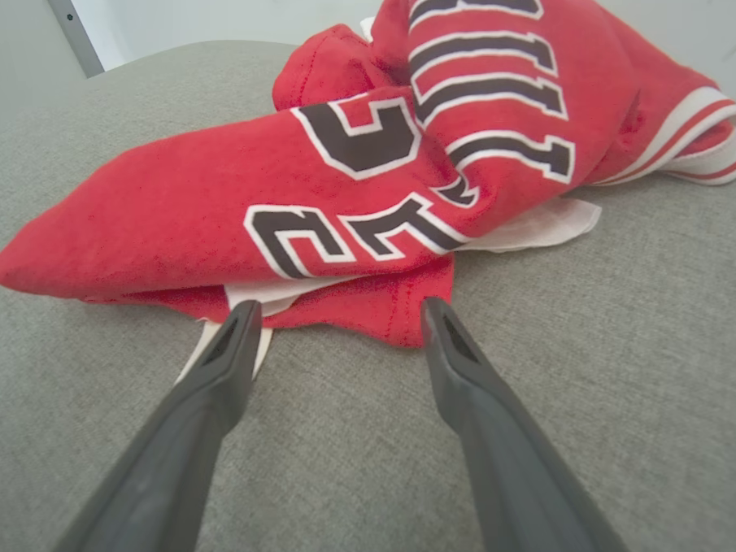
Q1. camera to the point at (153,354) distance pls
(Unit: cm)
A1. The point at (153,354) sits about 13.7 centimetres away.

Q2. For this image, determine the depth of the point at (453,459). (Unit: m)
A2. It's roughly 0.102 metres from the lens.

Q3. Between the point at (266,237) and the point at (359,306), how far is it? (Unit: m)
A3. 0.036 metres

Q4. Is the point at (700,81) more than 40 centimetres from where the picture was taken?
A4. No.

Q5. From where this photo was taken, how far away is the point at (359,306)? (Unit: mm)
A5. Somewhere near 126 millimetres.

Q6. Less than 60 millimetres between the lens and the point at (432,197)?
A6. No.

